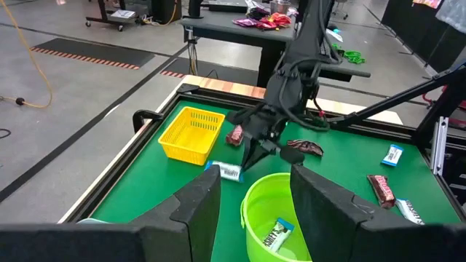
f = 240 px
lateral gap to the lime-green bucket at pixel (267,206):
4.6 cm right
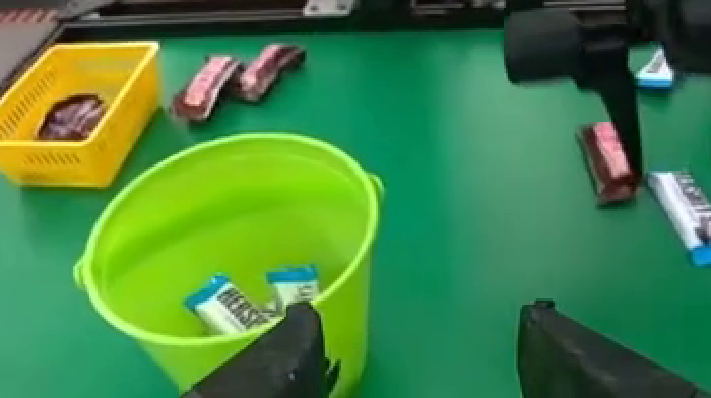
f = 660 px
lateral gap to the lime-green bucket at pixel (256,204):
7.6 cm left
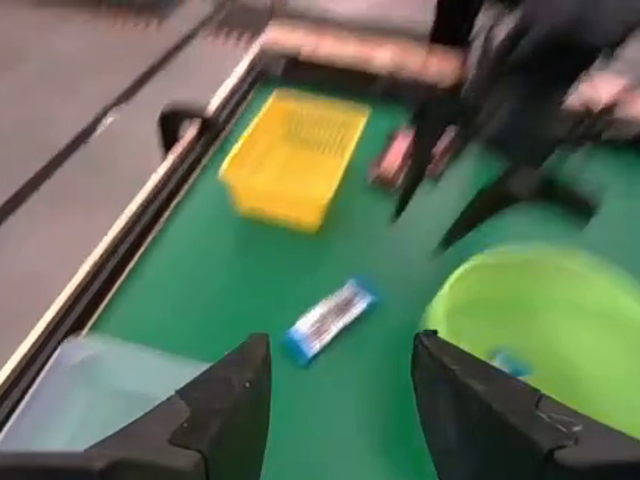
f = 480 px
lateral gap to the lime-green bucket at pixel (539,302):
16.7 cm right
